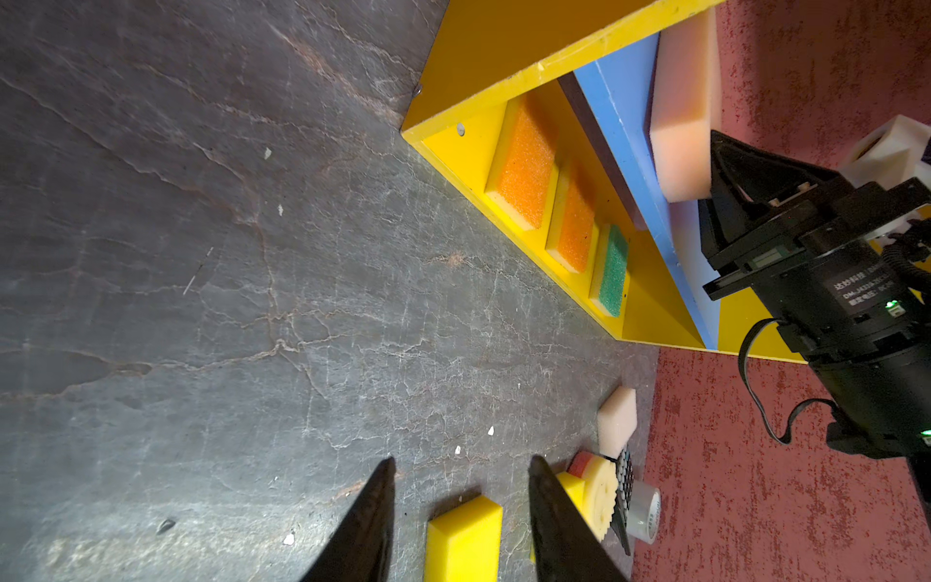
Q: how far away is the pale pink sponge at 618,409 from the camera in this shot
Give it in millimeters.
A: 541 mm.
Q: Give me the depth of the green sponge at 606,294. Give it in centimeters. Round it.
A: 47 cm.
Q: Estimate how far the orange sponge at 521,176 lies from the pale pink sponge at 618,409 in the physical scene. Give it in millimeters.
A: 419 mm.
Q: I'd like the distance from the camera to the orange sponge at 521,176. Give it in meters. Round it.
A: 0.31 m.
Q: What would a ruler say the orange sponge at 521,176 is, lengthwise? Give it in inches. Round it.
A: 4 in.
